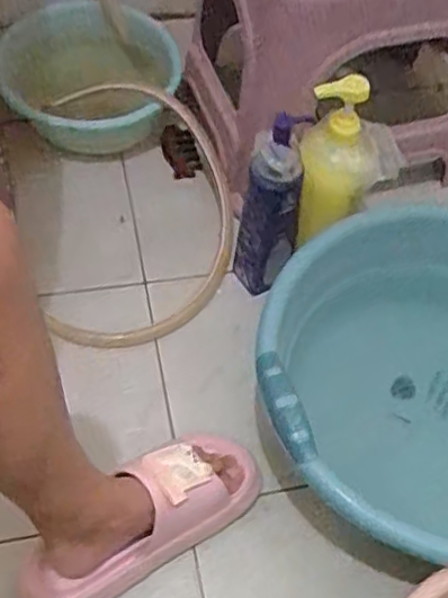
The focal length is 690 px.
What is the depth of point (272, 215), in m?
0.70
